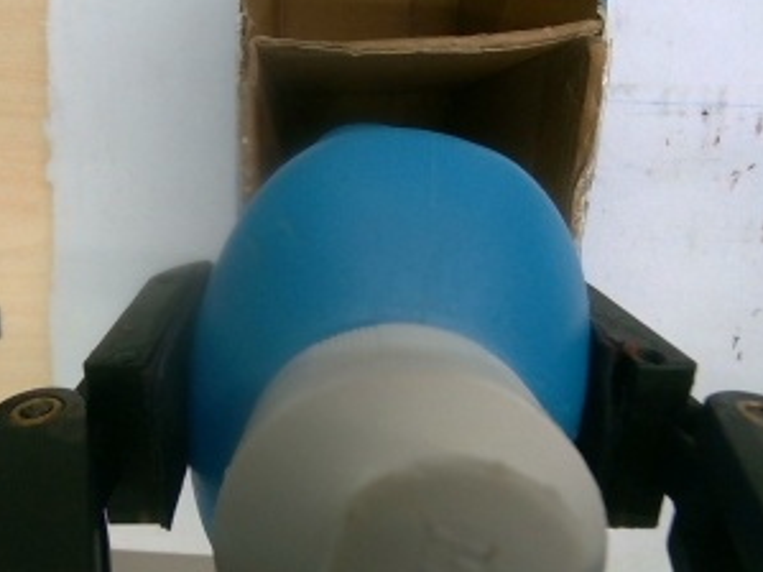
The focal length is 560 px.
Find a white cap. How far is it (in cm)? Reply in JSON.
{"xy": [409, 471], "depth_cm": 4.8}
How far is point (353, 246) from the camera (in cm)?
7.2
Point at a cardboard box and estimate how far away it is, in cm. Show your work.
Location: (447, 44)
Edge pixels: (241, 94), (600, 94)
Apparent size = 600 − 241 = 359 px
Real size ≈ 9.8 cm
Distance = focal length × real size / apparent size = 560 × 9.8 / 359 = 15.3 cm
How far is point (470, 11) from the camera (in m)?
0.268
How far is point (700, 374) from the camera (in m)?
0.325
